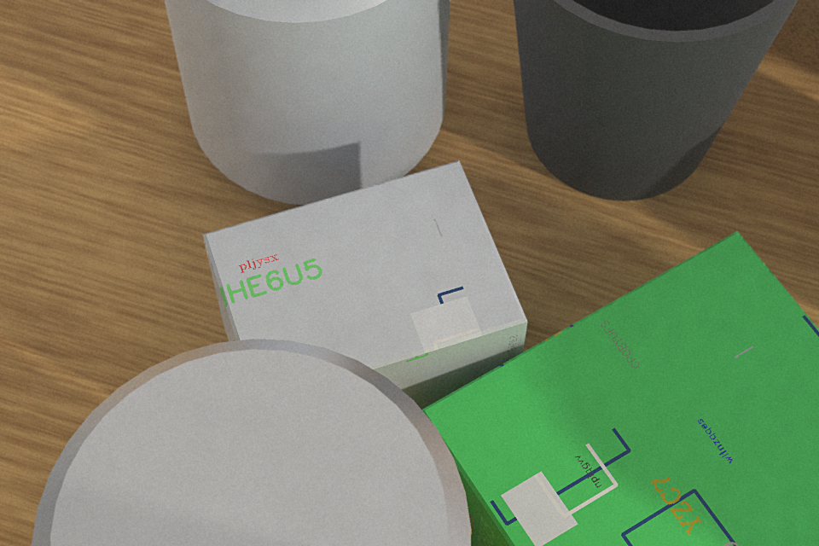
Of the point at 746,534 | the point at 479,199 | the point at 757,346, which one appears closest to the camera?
the point at 746,534

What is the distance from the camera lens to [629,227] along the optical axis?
406 millimetres

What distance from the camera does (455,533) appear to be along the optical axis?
25.2cm

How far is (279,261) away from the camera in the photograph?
34.5cm

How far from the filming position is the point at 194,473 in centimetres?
25.5

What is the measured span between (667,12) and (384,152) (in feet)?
0.297

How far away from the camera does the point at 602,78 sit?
0.351 metres

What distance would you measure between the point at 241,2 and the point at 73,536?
13.4 centimetres

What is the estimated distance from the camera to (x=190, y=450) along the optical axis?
0.844 ft

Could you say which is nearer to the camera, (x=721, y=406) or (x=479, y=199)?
(x=721, y=406)

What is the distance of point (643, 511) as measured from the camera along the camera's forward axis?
1.076 ft

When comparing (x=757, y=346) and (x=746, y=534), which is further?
(x=757, y=346)

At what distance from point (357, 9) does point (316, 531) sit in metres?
0.132

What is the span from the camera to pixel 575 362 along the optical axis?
13.58 inches

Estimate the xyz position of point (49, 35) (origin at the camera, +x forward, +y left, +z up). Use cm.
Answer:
(43.6, 10.4, 6.9)

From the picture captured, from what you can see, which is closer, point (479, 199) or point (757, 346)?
point (757, 346)

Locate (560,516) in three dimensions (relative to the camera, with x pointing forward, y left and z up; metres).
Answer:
(0.327, -0.033, -0.053)

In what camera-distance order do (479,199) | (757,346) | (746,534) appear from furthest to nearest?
(479,199) > (757,346) > (746,534)

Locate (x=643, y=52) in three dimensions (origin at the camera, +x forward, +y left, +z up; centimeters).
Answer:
(33.5, -5.2, 4.9)

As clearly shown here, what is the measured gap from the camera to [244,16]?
0.334 meters

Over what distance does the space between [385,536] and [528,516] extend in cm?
8.3

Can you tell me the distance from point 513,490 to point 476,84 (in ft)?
0.464

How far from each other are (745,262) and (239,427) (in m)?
0.150
